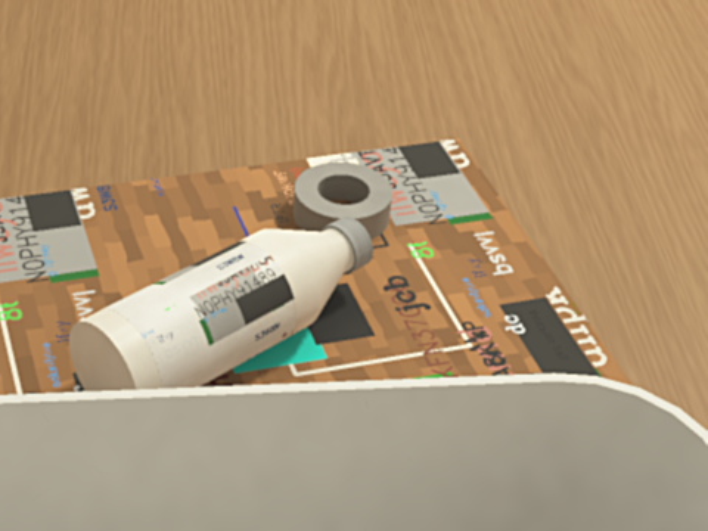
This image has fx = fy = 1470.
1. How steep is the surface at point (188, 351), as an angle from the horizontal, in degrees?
around 62 deg
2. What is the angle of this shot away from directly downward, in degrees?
around 52 deg
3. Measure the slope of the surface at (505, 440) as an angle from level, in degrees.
around 90 deg
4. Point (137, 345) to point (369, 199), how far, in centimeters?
around 22.2 centimetres
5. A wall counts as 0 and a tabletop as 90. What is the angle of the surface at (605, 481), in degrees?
around 0 deg
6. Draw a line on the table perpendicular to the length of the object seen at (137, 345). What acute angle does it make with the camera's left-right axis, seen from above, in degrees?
around 42 deg
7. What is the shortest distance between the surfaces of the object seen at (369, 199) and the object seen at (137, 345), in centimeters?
around 2.6 centimetres
